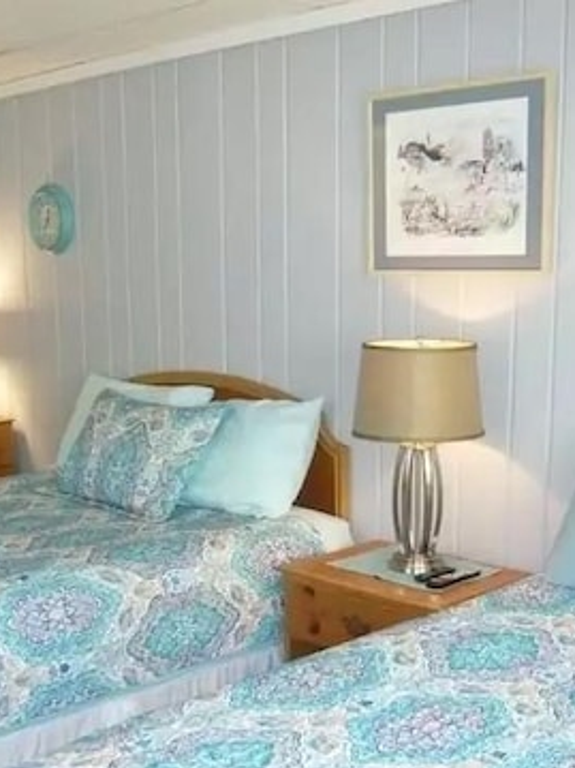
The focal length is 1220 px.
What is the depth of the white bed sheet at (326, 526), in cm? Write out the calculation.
Edge pixels: (290, 515), (353, 534)
Real span ~ 18.7 cm
Span in the image = sqrt((353 - 290)**2 + (534 - 515)**2) = 66 px
Distance from the camera = focal length * real span / span in the image = 1220 * 18.7 / 66 = 345.7 cm
